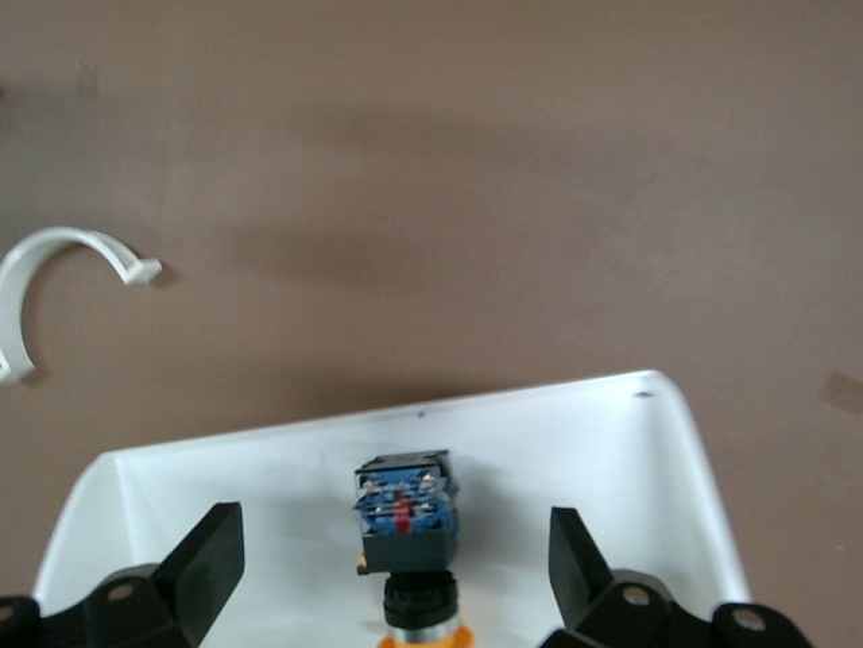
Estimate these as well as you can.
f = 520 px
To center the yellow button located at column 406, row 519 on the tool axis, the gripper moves 0.000 m to the right and 0.017 m down.
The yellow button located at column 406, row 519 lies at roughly 0.197 m from the camera.
